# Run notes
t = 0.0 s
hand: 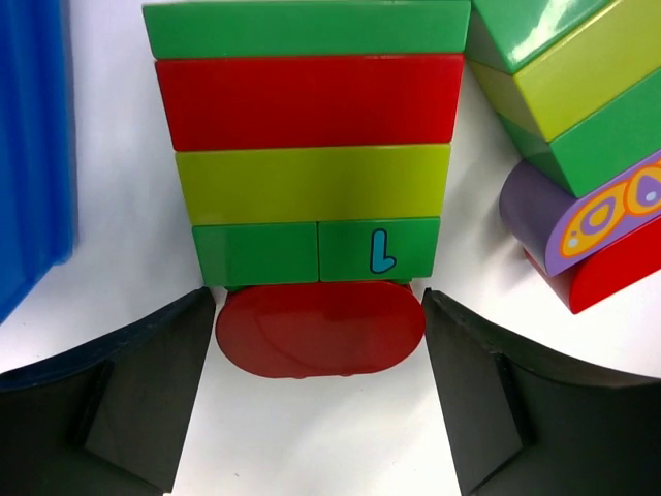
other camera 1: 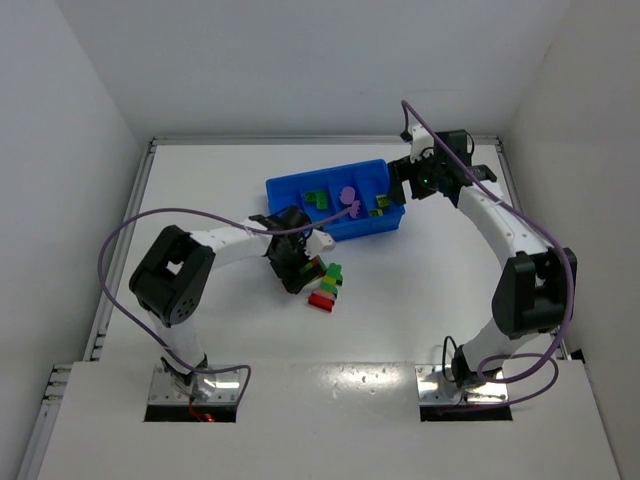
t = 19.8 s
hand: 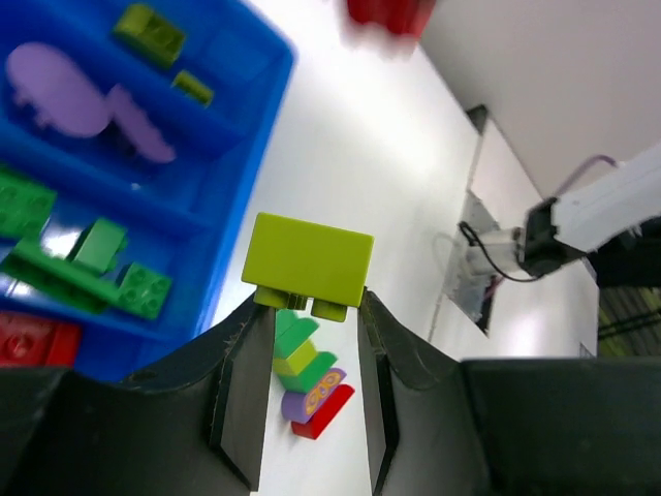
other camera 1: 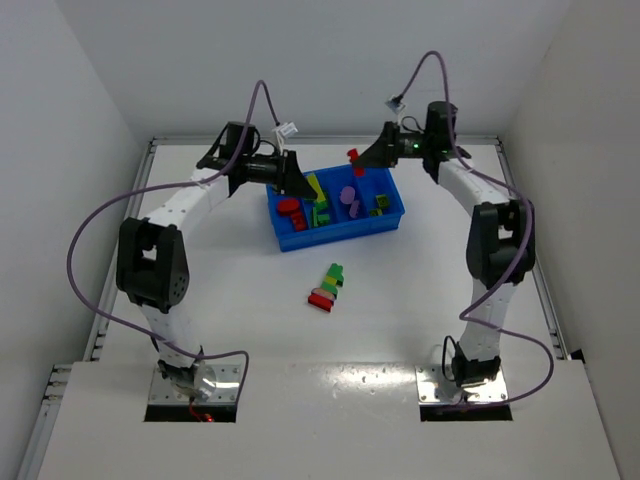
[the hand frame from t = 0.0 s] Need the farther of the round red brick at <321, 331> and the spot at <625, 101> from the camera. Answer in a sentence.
Between the spot at <625, 101> and the round red brick at <321, 331>, the one that lies farther from the camera is the round red brick at <321, 331>.
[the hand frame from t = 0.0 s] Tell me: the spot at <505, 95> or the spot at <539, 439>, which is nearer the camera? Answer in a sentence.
Of the spot at <505, 95> and the spot at <539, 439>, the shallower in depth is the spot at <539, 439>.
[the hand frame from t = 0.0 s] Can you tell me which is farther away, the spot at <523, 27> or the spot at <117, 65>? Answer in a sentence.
Comparing the spot at <523, 27> with the spot at <117, 65>, the object at greater depth is the spot at <117, 65>.
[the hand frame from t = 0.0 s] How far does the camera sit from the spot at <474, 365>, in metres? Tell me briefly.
The depth of the spot at <474, 365> is 0.096 m.
